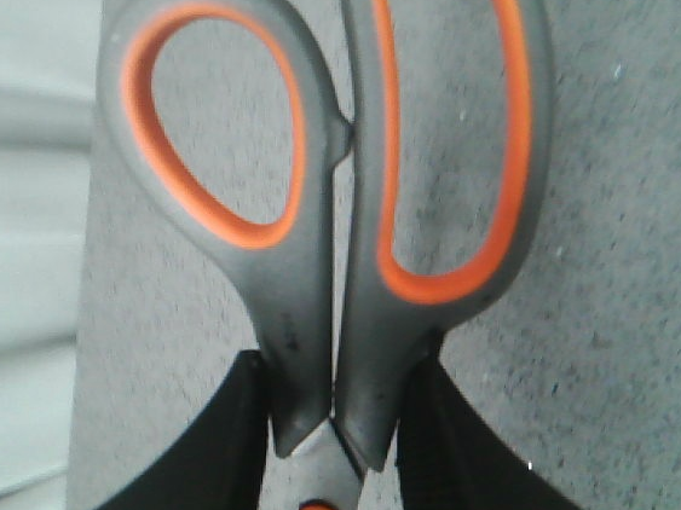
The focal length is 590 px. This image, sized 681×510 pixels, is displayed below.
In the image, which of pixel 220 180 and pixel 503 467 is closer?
pixel 503 467

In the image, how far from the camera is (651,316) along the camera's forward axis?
0.941ft

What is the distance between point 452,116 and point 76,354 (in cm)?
37.2

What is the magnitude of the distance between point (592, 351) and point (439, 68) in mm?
172

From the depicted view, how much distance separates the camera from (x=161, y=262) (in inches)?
17.89

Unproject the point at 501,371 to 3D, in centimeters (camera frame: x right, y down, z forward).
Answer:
(8.6, 6.2, 32.4)

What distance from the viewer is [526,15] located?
0.099 meters

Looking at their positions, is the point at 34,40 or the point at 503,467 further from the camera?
the point at 34,40

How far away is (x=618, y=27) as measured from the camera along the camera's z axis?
0.289 metres

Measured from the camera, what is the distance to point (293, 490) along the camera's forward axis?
0.380 feet

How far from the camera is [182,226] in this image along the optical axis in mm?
102

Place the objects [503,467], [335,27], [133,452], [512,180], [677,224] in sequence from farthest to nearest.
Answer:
[133,452] > [335,27] > [677,224] > [512,180] > [503,467]

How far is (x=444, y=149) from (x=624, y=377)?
0.149 m

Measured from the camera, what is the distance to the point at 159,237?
455 mm

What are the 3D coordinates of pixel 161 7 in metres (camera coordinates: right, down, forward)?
(-0.028, -0.038, 0.091)

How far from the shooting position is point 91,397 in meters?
0.501

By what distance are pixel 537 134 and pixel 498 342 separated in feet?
0.781

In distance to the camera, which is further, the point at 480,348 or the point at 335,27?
the point at 335,27

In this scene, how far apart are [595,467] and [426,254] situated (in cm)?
13.6

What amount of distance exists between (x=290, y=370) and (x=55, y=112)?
0.444 m

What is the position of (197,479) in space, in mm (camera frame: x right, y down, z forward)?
(-17, 27, 73)

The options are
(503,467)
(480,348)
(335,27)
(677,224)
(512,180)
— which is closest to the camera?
(503,467)

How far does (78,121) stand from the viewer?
0.488 meters
